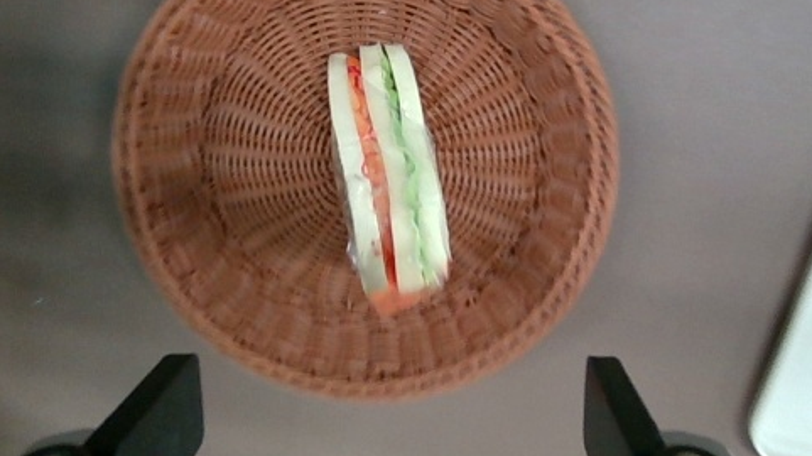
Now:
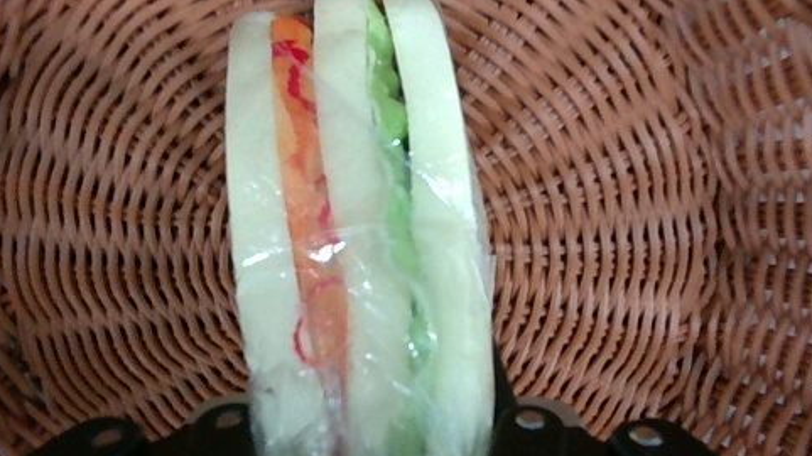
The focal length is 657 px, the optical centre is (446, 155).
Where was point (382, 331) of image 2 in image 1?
[388, 166]
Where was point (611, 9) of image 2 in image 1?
[486, 47]
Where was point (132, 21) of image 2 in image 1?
[276, 55]
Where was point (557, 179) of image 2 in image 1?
[463, 122]
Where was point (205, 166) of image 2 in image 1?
[307, 118]
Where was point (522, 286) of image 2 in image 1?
[450, 171]
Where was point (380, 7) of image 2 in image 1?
[385, 53]
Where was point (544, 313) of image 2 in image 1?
[460, 184]
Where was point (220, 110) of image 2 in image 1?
[316, 93]
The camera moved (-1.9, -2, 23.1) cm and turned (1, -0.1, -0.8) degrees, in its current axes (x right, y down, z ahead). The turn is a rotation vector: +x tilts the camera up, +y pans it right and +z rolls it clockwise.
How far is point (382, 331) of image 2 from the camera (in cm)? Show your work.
In image 1: (388, 166)
Lens distortion: small
Corrected for the turn = (388, 166) rotated by (-1, 0.1, 0.8) degrees = (389, 177)
Disparity in y = 177 - 331 = -154 px
Pixels from centre = 177 - 155 = 22 px
Depth = (focal length * move down - pixels from centre * move ahead) / disparity = (657 * (-2) - 22 * 23.1) / (-154) = (-1314 - 508.2) / (-154) = -1822.2 / (-154) = 11.8 cm
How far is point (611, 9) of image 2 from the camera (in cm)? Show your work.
In image 1: (486, 47)
Lens distortion: small
Corrected for the turn = (486, 47) rotated by (-1, 0.1, 0.8) degrees = (488, 59)
Disparity in x = 488 - 611 = -123 px
Pixels from centre = 488 - 446 = 42 px
Depth = (focal length * move right - pixels from centre * move ahead) / disparity = (657 * (-1.9) - 42 * 23.1) / (-123) = (-1248.3 - 970.2) / (-123) = -2218.5 / (-123) = 18.0 cm
